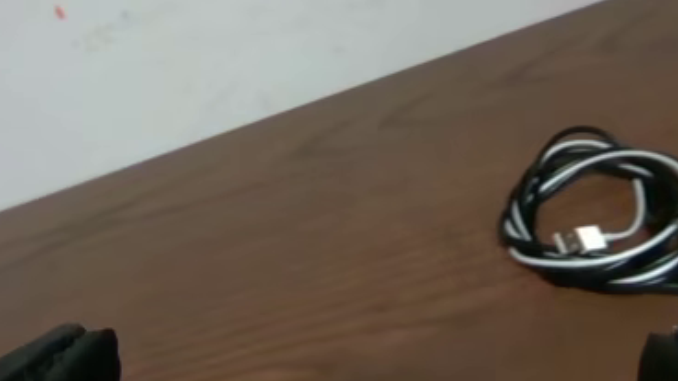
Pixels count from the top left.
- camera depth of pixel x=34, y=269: 53.0 cm
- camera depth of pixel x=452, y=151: 46.2 cm
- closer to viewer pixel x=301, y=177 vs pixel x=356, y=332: Pixel x=356, y=332
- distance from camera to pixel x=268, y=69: 59.8 cm
